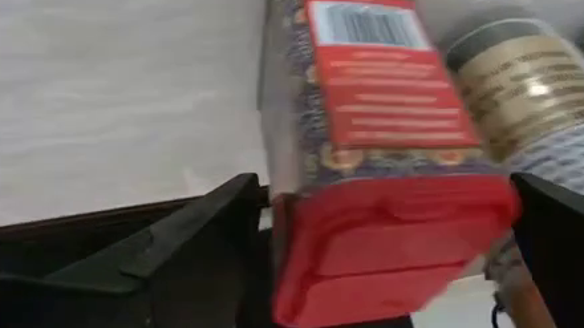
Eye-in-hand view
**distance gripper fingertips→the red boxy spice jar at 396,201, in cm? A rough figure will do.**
Looks like 3 centimetres.

